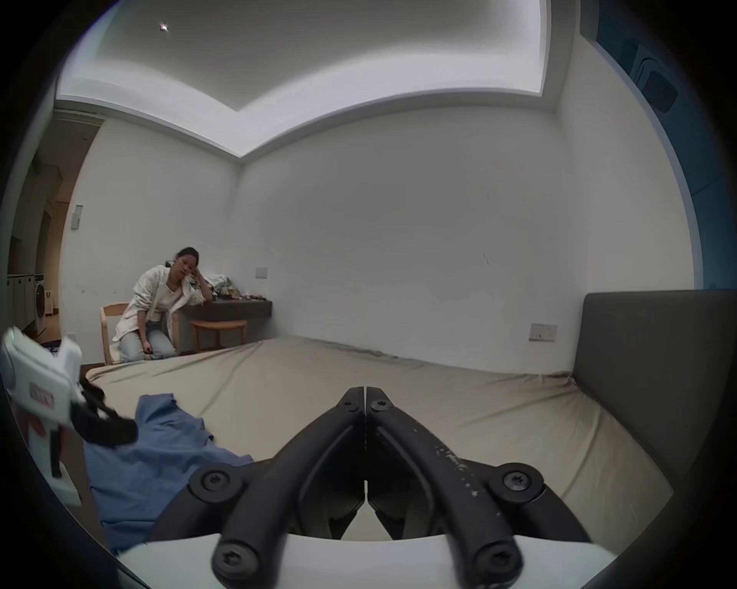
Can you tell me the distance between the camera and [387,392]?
847mm

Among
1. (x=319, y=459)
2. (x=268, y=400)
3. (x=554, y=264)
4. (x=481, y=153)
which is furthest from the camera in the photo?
(x=481, y=153)

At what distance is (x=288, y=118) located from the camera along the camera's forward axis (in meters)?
1.589

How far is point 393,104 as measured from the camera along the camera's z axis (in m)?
1.259

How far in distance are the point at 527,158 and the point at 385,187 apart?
1.014m

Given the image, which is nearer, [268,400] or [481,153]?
[268,400]

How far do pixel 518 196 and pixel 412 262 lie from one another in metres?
0.801

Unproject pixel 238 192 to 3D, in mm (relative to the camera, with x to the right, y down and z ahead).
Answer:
(-1545, -1219, 2115)

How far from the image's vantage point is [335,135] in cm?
157.2

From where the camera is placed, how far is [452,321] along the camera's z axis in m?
1.209

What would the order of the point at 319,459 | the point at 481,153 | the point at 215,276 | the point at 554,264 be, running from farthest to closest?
the point at 215,276 > the point at 481,153 > the point at 554,264 > the point at 319,459

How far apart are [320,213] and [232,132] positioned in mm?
1592

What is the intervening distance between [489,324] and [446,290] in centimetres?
32.4

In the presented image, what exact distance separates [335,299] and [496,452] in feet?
4.295

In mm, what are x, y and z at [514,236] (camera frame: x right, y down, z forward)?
(849, -344, 1056)

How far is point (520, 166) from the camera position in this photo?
1.010 metres

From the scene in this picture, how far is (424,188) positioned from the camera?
127.5 cm

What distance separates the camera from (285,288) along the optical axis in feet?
5.670

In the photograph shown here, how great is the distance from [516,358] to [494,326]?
0.241 m

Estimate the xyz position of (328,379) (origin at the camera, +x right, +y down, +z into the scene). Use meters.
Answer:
(-0.183, 0.383, 0.932)

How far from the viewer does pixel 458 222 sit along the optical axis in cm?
119.4

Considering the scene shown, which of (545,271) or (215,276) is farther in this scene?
(215,276)

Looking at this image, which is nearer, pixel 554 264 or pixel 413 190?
pixel 554 264
